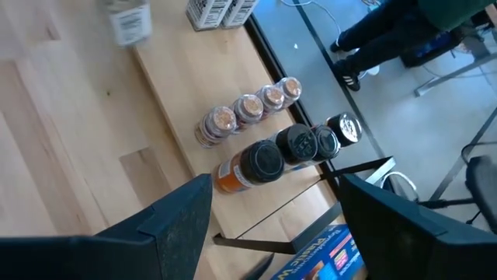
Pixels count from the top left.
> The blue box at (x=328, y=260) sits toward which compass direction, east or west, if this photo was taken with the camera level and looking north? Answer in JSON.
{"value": "east"}
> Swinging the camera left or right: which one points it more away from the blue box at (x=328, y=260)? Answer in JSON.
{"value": "left"}
